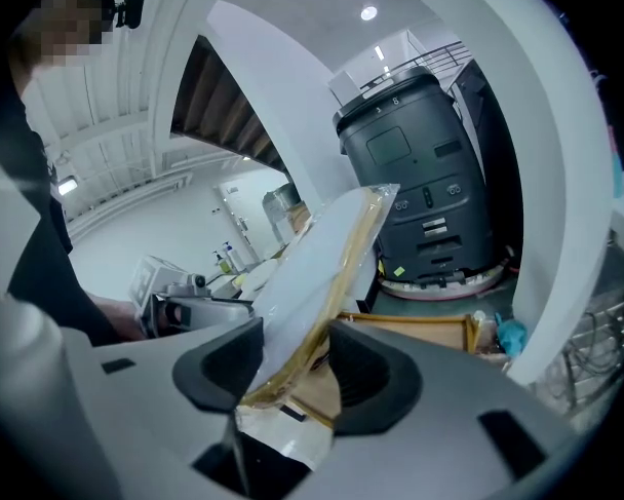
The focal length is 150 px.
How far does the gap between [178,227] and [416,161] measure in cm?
340.1

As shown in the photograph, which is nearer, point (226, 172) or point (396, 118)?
point (396, 118)

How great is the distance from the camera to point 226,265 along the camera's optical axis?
3.608ft

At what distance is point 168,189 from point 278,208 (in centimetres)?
235.8

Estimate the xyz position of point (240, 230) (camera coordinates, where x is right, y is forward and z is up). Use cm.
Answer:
(-154.4, 315.4, 42.4)

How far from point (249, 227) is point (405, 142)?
3.311 metres

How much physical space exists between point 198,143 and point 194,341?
113.15 inches

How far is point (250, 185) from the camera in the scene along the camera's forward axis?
11.208 ft

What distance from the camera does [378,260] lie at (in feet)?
3.574

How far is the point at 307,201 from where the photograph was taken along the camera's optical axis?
29.16 inches

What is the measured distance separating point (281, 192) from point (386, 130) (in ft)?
5.103

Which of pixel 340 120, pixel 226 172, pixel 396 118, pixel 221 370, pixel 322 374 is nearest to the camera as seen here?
pixel 221 370

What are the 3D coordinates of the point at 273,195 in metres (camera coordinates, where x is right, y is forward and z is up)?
(-0.494, 1.910, 0.707)

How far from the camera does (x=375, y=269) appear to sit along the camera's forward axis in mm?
1031

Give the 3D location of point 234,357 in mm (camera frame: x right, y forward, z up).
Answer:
(-39, 66, -56)

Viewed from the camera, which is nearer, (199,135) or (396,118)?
(396,118)

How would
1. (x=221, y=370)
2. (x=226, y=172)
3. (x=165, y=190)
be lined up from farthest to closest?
(x=226, y=172), (x=165, y=190), (x=221, y=370)

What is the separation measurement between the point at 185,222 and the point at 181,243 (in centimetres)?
42.8

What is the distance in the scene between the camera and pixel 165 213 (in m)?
2.144

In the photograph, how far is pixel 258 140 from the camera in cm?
192.2

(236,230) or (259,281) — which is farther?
(236,230)

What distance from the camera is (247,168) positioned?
3400 millimetres

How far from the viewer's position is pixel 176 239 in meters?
2.249
